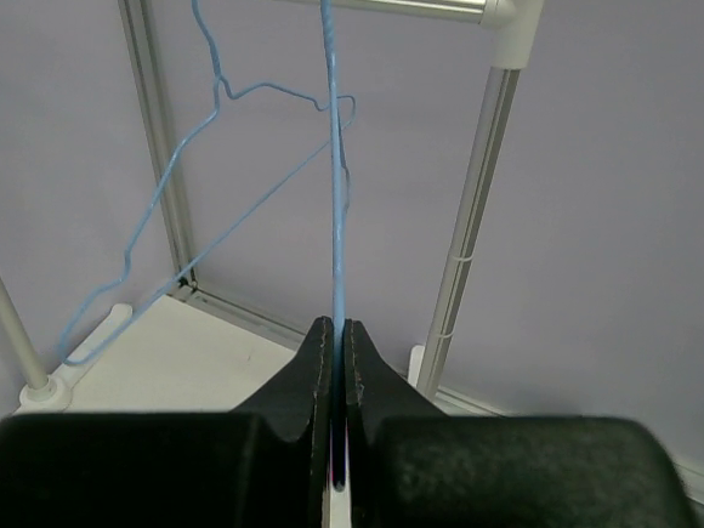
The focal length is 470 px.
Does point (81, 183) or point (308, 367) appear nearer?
point (308, 367)

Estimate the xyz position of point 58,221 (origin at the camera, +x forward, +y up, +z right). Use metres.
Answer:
(0.631, 0.057, -0.396)

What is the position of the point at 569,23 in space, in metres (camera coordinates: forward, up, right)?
(0.439, 0.222, 0.202)

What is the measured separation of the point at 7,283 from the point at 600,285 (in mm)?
735

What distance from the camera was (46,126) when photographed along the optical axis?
57.3 centimetres

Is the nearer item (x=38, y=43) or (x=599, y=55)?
(x=599, y=55)

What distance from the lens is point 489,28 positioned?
0.29m

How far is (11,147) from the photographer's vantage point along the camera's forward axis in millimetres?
541

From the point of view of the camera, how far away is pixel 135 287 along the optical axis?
2.677ft

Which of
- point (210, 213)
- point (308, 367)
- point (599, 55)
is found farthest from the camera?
point (210, 213)

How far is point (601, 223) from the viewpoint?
526mm

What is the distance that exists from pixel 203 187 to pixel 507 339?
53.1 centimetres

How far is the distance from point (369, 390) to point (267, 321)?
2.555 feet

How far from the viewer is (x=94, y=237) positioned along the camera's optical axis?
696mm

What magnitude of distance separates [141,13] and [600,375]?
2.575ft

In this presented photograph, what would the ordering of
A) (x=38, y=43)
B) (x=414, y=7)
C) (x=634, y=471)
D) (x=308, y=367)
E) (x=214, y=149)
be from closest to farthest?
(x=634, y=471) → (x=308, y=367) → (x=414, y=7) → (x=38, y=43) → (x=214, y=149)

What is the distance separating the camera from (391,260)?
0.69m

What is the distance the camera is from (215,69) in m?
0.61

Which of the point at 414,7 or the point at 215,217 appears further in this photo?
the point at 215,217

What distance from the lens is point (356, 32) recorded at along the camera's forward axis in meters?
0.53

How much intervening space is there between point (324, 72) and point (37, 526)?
59.3cm

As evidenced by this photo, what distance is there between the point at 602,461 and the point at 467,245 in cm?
37.4

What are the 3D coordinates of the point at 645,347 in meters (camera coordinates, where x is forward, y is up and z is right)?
(0.588, -0.105, 0.367)
